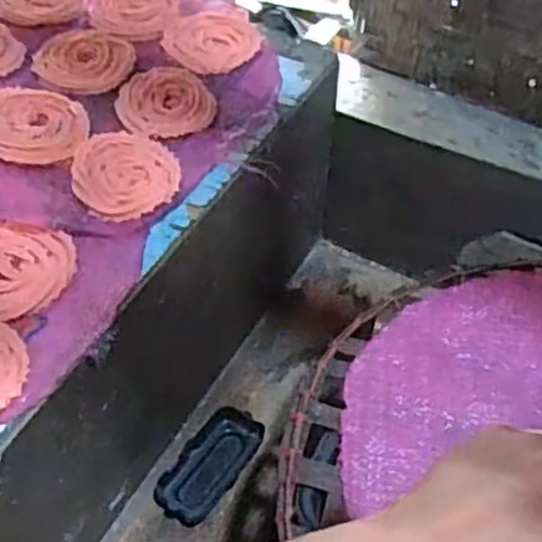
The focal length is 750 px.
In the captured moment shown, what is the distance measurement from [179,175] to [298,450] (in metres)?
0.232

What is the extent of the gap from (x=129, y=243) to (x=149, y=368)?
10.8cm

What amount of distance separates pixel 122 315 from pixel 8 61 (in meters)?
0.274

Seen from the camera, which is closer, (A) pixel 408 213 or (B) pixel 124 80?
(B) pixel 124 80

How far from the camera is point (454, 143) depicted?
81.6cm

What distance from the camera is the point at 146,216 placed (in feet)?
1.787

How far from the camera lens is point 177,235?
54.1 cm

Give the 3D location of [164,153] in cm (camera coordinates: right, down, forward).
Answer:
(-8.3, -9.1, 58.7)

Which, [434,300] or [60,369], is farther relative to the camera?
[434,300]

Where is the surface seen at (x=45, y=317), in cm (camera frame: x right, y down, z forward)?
(-14.8, 3.0, 48.5)

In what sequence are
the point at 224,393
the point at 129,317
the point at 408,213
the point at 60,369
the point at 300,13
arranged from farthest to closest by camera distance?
the point at 300,13, the point at 408,213, the point at 224,393, the point at 129,317, the point at 60,369

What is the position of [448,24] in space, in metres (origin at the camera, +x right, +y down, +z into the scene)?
(0.191, -0.265, 0.834)

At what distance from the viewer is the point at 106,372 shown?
0.510 meters

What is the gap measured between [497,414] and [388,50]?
542 millimetres

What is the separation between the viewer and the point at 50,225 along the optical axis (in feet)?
1.738

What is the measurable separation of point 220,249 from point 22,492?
243 millimetres

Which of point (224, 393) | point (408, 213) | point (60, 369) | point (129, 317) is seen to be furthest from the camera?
point (408, 213)

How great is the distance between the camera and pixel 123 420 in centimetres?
57.5

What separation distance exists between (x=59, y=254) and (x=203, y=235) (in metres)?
0.107

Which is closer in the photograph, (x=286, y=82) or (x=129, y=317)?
(x=129, y=317)

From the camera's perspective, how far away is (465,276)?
56.1cm

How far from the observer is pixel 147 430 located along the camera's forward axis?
631 millimetres

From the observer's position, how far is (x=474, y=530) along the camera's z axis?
9.68 inches
